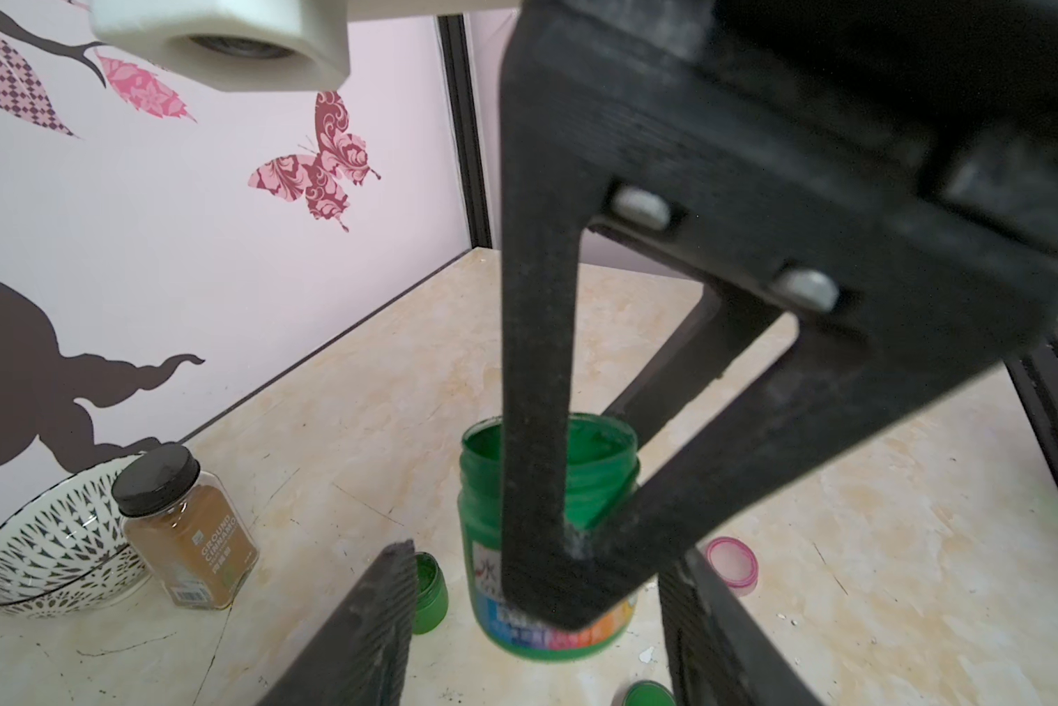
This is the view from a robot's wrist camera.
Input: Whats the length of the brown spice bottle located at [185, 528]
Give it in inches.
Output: Estimated 4.3 in.
